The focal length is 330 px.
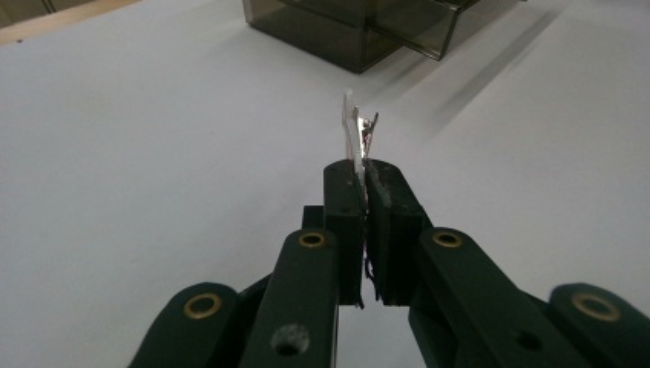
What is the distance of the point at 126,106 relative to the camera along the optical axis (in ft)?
0.744

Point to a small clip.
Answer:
(356, 129)

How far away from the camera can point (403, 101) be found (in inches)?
9.00

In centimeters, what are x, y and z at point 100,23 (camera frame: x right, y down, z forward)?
(-21.6, -15.5, 31.9)

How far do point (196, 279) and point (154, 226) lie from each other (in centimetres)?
3.9

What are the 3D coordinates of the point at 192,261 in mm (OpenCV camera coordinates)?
(-58, 35, 146)

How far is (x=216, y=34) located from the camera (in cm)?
30.1

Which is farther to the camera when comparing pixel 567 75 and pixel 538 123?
pixel 567 75

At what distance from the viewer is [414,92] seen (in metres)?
0.236

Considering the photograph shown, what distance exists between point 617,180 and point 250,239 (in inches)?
7.73

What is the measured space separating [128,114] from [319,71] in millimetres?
139

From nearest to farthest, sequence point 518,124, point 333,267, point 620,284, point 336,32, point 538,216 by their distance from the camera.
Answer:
point 333,267
point 620,284
point 538,216
point 518,124
point 336,32

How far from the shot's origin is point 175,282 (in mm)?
140

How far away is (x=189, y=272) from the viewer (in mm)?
143

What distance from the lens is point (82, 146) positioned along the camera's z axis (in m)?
0.199

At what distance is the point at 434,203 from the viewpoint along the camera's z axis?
0.553 ft

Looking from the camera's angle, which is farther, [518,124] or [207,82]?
[207,82]

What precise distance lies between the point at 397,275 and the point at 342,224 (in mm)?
19
